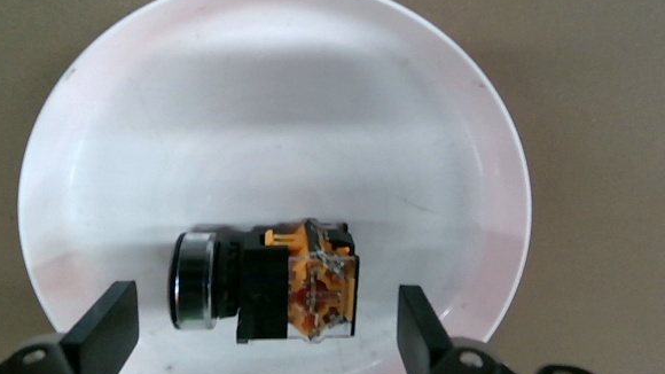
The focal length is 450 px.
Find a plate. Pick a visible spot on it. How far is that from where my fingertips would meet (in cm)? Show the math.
Where the fingertips would meet: pixel (271, 295), depth ≈ 16.4 cm
Plate: pixel (256, 100), depth ≈ 16.6 cm
Forward = object depth - fingertip depth = 16.6 - 16.4 = 0.2 cm
Right of the fingertips ≈ -0.6 cm
Down from the fingertips ≈ -7.2 cm
Straight-line distance = √(forward² + right² + down²) = √(0.2² + (-0.6)² + (-7.2)²) = 7.2 cm
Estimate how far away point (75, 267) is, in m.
0.175
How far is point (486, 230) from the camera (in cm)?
17.1
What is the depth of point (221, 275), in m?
0.157
